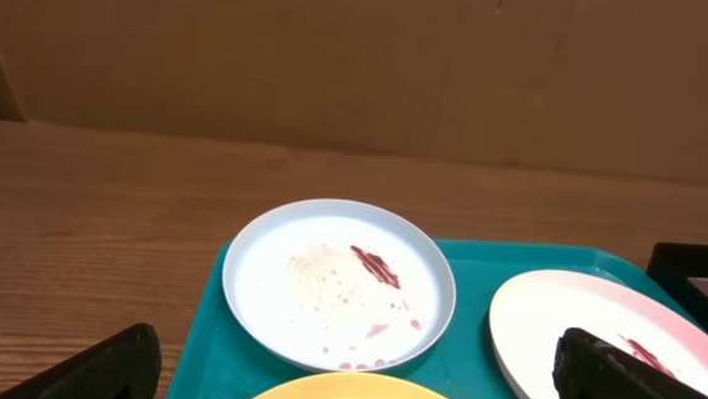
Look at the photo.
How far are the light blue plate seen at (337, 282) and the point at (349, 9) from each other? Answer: Straight line: 35.4 centimeters.
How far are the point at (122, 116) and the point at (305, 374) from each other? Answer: Straight line: 50.5 centimeters.
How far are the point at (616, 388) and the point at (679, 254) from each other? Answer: Straight line: 43.2 centimeters.
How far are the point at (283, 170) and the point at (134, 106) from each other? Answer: Straight line: 25.2 centimeters.
